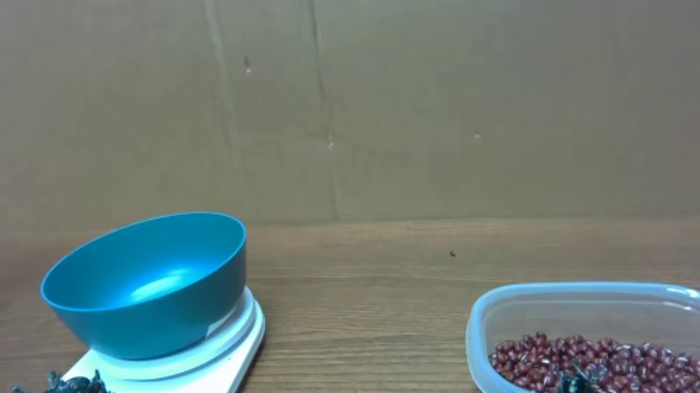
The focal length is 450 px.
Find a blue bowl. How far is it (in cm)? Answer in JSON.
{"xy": [147, 284], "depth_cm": 44.6}
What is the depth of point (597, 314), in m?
0.31
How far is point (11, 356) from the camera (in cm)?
45.2
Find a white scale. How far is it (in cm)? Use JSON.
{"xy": [175, 390], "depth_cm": 34.2}
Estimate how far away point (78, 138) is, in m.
0.70
